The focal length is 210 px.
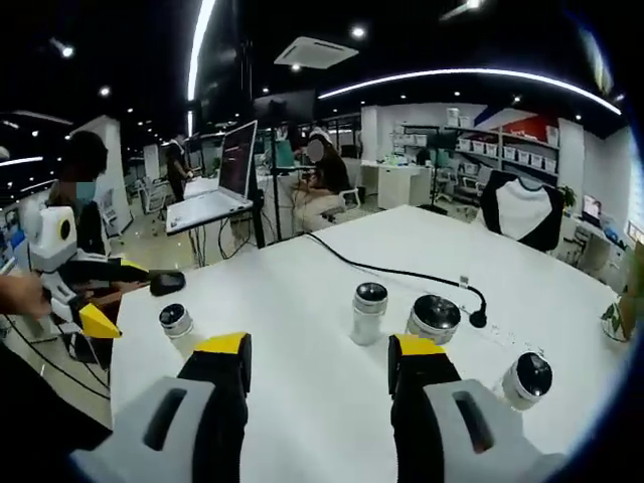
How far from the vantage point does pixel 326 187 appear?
7.019ft

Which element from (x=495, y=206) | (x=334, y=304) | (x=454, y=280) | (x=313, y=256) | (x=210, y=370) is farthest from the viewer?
(x=495, y=206)

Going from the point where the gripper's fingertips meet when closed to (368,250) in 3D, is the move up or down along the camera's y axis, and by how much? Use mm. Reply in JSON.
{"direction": "up", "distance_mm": 31}

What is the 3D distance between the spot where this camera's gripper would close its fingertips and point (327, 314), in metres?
0.238

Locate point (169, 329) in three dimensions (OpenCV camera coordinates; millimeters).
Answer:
(-190, 113, 205)

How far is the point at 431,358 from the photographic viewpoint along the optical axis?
72mm

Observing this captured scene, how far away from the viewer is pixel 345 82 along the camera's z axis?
12.085ft

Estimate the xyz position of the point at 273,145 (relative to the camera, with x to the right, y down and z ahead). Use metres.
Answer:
(-0.382, -0.810, 1.640)

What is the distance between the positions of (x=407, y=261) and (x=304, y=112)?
1.654 meters

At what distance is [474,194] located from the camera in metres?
3.202

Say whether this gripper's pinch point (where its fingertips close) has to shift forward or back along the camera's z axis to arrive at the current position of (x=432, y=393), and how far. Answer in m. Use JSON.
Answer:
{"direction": "back", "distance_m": 0.080}

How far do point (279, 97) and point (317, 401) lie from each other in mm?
2054

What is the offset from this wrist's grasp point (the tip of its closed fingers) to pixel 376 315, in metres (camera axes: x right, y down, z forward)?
(0.065, 0.042, 0.131)

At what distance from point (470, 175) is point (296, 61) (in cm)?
410.3

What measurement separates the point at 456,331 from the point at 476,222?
0.809 metres

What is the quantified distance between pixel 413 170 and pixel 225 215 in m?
3.404

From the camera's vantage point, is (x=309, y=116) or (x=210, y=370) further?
(x=309, y=116)

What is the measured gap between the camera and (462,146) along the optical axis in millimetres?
3576

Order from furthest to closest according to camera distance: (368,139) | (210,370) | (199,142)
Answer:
(368,139) > (199,142) > (210,370)

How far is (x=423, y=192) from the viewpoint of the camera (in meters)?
3.561

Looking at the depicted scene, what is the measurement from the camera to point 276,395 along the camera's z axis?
0.211 meters

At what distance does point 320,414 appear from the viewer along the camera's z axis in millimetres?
188

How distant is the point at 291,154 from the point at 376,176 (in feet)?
8.040

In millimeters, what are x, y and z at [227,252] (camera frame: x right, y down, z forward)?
(-880, 107, 1935)

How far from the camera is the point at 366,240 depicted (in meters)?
0.626

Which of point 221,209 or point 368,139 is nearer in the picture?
point 221,209

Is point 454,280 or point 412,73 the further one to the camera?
point 412,73
